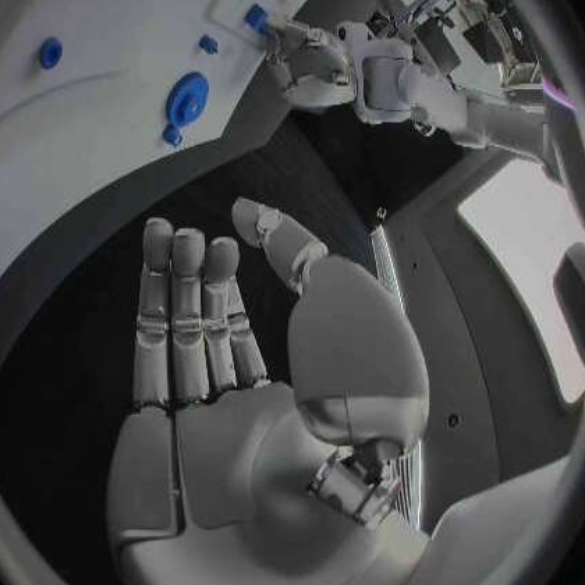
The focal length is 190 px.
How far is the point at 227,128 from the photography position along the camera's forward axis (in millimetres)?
319

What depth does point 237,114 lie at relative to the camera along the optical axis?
0.308 m

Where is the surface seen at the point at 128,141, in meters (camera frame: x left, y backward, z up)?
(0.167, -0.121, 0.125)

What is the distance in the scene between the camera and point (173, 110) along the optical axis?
13.9 centimetres

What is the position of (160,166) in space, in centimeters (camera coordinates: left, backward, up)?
(19.8, -21.6, 15.4)

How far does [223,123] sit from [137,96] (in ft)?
0.711

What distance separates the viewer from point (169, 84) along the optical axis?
11.6 cm

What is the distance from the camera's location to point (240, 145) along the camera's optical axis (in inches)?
17.60

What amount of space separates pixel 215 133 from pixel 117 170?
0.205 meters

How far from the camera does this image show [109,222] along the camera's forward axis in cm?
17.5

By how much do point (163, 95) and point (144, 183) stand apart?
0.125 m

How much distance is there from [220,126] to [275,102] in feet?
0.763

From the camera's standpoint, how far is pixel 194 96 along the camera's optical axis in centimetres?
14.4

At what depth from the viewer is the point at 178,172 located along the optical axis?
275 millimetres

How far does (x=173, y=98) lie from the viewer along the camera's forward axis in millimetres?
129

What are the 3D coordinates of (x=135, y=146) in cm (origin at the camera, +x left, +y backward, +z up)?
(17.0, -13.5, 12.8)

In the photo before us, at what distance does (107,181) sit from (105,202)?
3.7 cm
